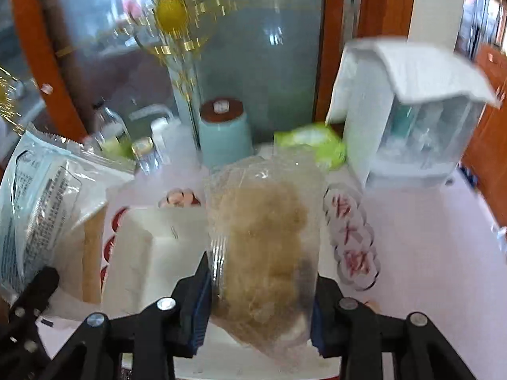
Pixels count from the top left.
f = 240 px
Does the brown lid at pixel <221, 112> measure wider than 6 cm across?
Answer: Yes
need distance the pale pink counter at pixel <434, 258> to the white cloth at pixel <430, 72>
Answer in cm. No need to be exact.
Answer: Looks like 34 cm.
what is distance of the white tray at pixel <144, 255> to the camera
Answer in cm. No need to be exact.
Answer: Its depth is about 39 cm.
